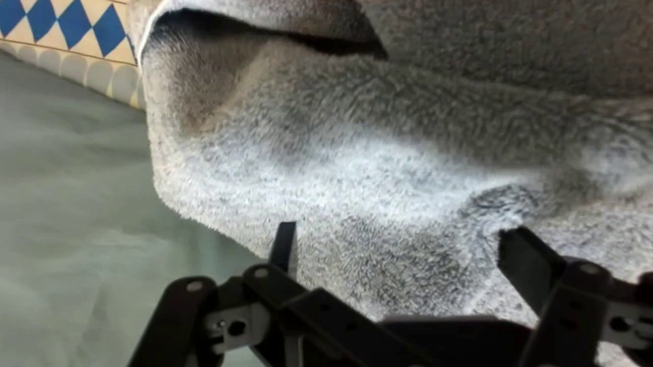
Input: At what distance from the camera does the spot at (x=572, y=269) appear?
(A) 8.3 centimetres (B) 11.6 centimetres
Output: (B) 11.6 centimetres
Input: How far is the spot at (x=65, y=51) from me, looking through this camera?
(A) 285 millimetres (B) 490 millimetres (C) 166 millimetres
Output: (A) 285 millimetres
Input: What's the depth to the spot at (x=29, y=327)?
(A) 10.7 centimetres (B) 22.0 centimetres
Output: (B) 22.0 centimetres
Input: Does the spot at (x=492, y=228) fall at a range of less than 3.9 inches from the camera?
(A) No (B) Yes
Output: (A) No
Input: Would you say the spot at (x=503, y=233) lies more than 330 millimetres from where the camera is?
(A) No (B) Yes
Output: (A) No
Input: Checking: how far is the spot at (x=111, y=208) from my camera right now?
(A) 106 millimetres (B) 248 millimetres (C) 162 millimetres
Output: (B) 248 millimetres
